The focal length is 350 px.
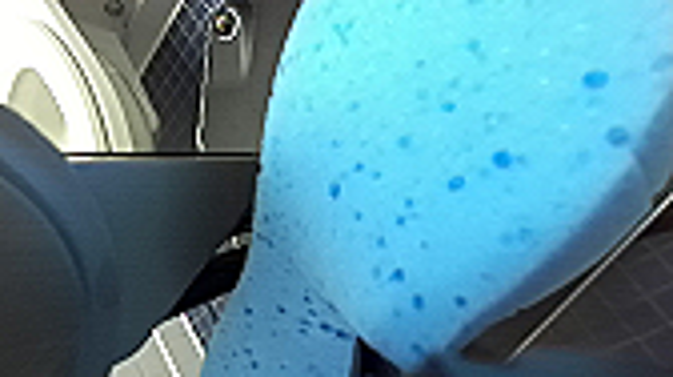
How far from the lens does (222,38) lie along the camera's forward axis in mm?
556

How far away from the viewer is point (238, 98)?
1.808 ft

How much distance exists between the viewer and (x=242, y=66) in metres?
0.543

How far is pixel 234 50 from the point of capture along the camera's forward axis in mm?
549

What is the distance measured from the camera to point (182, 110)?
0.950 meters

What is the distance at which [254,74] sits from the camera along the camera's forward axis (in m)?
0.532

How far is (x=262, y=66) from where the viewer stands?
0.524m

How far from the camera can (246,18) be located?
531mm
